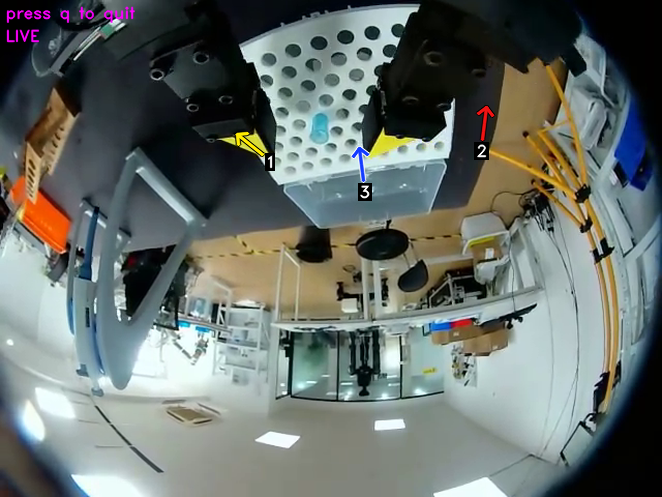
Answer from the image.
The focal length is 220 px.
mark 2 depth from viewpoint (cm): 13.7
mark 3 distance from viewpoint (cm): 13.2
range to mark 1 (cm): 7.5
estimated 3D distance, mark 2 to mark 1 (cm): 21.9
